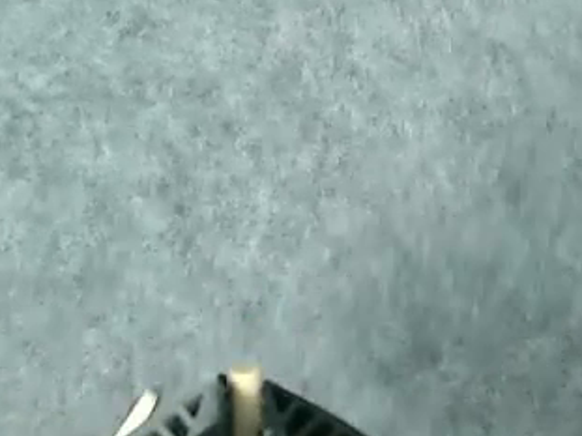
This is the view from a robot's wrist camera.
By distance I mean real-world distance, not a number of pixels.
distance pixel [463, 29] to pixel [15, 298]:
14.1 centimetres
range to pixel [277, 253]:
23.6 centimetres
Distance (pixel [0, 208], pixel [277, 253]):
7.4 centimetres
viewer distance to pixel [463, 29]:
23.9 centimetres
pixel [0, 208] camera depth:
22.7 centimetres
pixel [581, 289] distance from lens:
25.0 centimetres
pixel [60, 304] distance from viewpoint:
22.6 centimetres
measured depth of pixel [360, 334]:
24.1 centimetres
